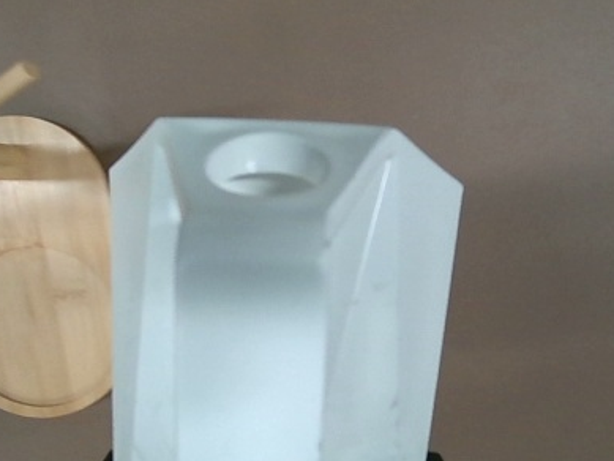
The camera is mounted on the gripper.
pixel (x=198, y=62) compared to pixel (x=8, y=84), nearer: Pixel (x=8, y=84).
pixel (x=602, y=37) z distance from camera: 460 millimeters.
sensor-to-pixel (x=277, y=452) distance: 97 millimeters.
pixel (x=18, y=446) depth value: 457 millimeters.
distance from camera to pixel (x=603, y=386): 484 millimeters.
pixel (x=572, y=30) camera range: 458 millimeters.
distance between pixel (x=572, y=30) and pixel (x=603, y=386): 278 millimeters.
